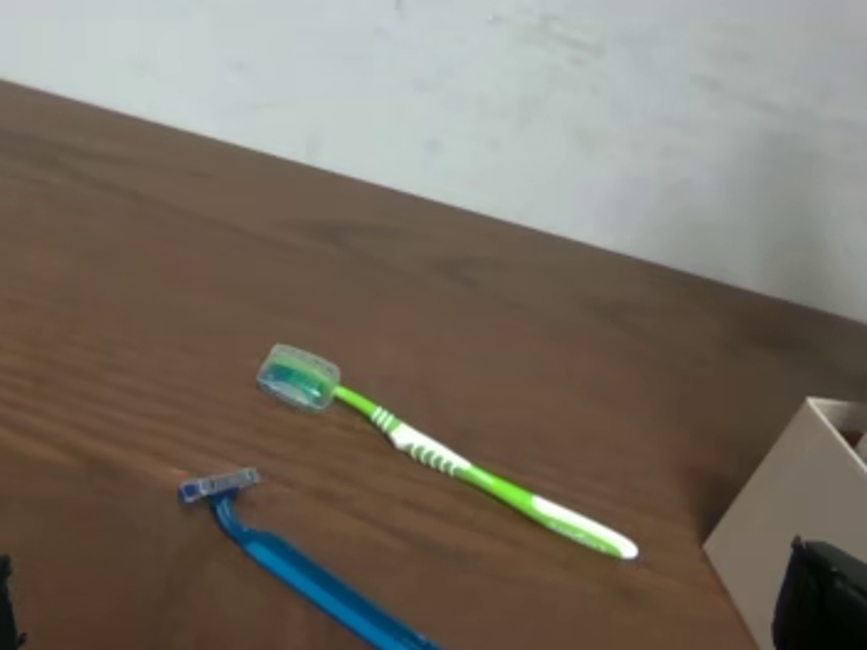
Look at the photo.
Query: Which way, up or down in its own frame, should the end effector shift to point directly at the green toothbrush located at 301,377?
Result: down
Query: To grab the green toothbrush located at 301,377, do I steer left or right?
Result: left
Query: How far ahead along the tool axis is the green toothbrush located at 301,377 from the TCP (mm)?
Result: about 251 mm
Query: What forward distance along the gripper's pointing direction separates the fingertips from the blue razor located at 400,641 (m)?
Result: about 0.127 m
